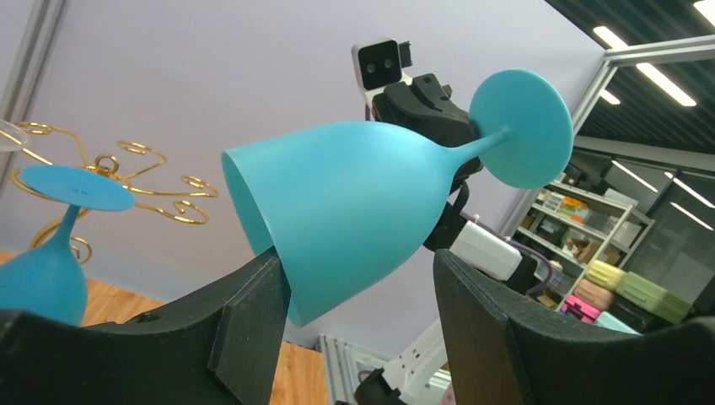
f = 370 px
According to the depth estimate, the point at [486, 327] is 8 cm from the camera.
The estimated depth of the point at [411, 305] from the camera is 94 cm.
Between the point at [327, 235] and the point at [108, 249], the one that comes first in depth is the point at [327, 235].
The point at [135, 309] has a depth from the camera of 68 cm.
